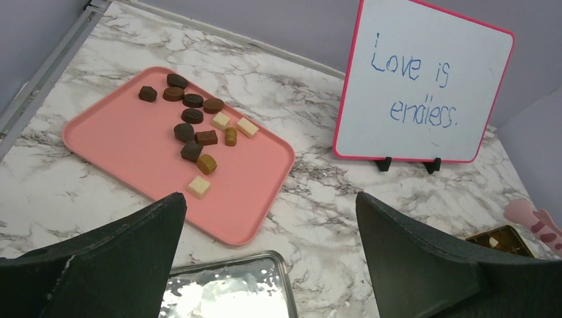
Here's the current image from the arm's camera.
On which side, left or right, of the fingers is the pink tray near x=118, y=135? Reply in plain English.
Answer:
From what I can see, left.
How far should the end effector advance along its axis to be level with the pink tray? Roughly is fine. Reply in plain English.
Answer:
Around 224 mm forward.
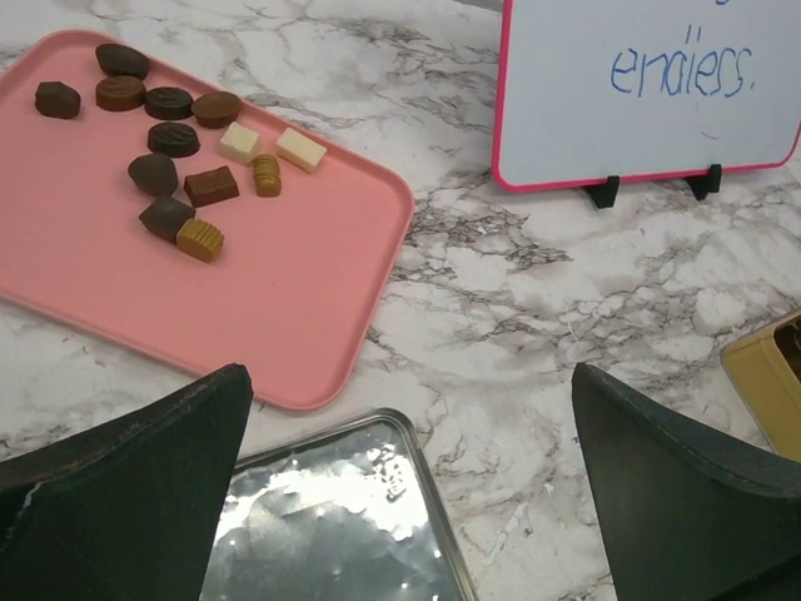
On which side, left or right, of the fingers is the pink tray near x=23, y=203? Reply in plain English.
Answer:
From what I can see, left.
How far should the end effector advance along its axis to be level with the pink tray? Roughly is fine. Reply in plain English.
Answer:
Around 205 mm forward.
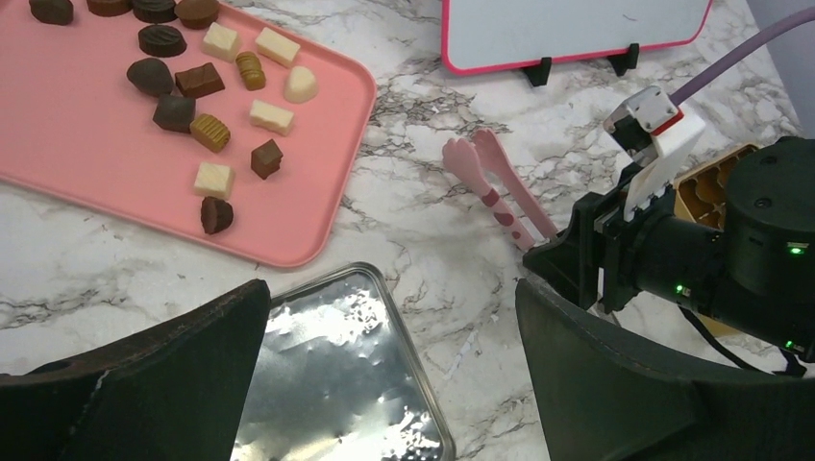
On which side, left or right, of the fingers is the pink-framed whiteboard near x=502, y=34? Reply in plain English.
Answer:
From what I can see, right.
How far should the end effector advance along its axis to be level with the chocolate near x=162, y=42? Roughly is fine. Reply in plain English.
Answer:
Around 271 mm forward.
